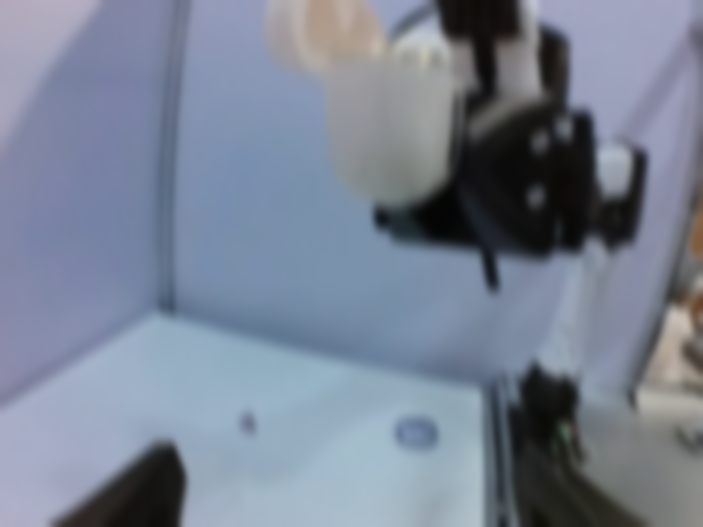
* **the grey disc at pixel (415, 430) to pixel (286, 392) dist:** 0.225 meters
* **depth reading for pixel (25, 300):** 0.554 meters
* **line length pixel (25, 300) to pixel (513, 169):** 0.702 meters
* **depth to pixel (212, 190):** 0.871 meters
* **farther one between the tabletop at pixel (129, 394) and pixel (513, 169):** the tabletop at pixel (129, 394)
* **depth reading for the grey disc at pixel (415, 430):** 0.619 meters
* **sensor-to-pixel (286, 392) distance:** 0.709 meters
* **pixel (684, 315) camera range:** 0.833 meters
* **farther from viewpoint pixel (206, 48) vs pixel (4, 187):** pixel (206, 48)
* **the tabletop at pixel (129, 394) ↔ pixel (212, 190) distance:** 0.444 meters
